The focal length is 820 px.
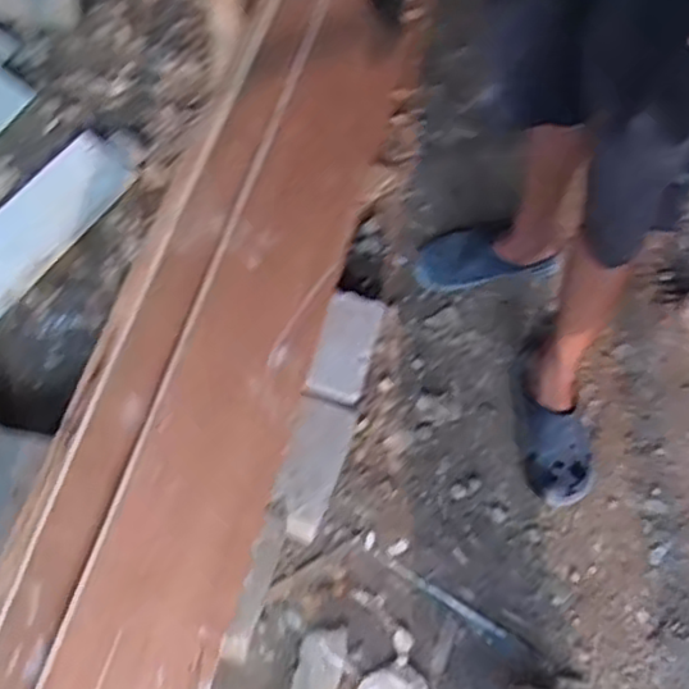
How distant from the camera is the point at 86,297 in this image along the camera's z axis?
1.563 metres

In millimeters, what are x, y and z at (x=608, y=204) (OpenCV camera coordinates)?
(373, -199, 1166)

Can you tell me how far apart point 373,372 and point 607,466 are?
0.437 meters

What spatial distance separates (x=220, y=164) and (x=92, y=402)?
44.3cm

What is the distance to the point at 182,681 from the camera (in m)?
1.112

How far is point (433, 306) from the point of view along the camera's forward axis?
5.191 feet

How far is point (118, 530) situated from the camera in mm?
1084

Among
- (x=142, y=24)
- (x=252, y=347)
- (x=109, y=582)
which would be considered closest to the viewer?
(x=109, y=582)

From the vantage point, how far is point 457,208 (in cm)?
176.9

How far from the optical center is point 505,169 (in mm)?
1648

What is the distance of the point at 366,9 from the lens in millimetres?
1805

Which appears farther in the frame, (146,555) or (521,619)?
(521,619)

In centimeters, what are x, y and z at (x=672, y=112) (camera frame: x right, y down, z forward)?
(42.0, -29.8, 105.1)

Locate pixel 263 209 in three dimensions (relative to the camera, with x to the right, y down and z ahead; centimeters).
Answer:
(-14.0, -23.2, 139.5)

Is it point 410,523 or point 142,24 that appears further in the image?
point 142,24

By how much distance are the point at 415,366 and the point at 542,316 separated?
0.920 ft

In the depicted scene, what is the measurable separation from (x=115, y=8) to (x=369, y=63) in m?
0.710

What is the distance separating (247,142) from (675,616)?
102.0 centimetres

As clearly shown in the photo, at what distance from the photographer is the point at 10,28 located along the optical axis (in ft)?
6.387

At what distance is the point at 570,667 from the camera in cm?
129.8

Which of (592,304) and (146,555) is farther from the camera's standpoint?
(592,304)

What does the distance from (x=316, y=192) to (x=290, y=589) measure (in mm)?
701

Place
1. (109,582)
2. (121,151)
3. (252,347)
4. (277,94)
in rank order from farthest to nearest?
(121,151)
(277,94)
(252,347)
(109,582)
